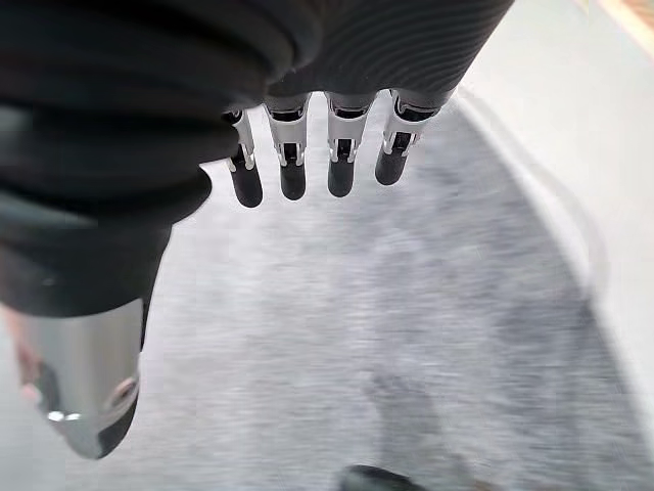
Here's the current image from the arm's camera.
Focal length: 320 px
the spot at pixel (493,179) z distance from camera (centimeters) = 69
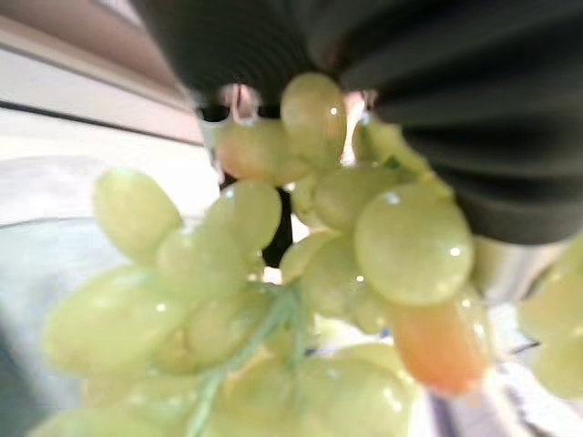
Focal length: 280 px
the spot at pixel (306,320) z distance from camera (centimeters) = 7
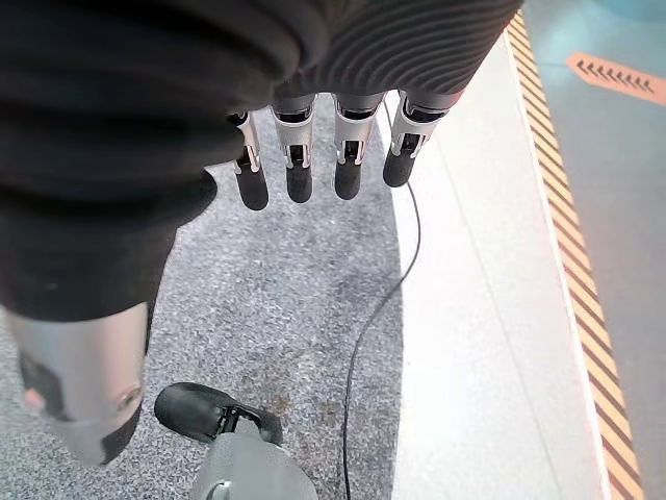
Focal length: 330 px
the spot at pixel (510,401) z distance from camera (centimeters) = 65
